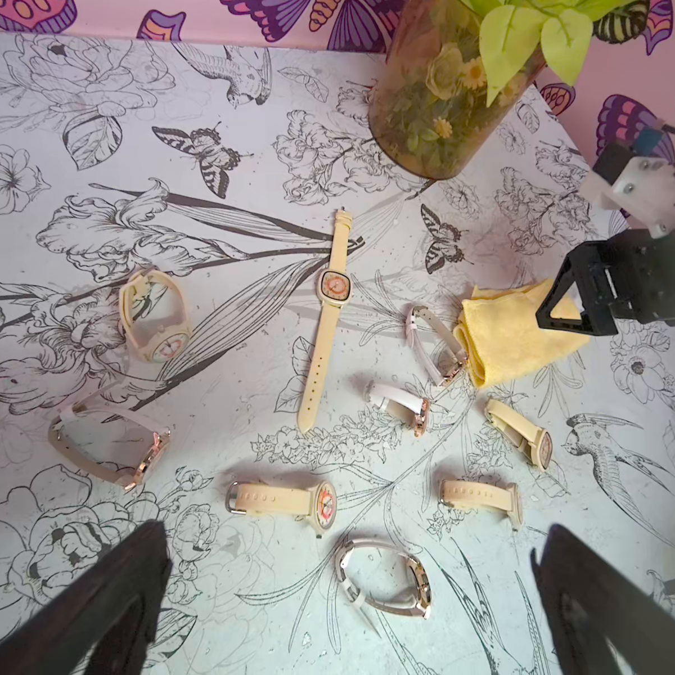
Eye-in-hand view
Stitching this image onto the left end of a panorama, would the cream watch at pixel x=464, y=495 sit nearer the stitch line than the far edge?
Yes.

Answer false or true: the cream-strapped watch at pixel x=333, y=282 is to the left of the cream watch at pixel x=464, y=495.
True.

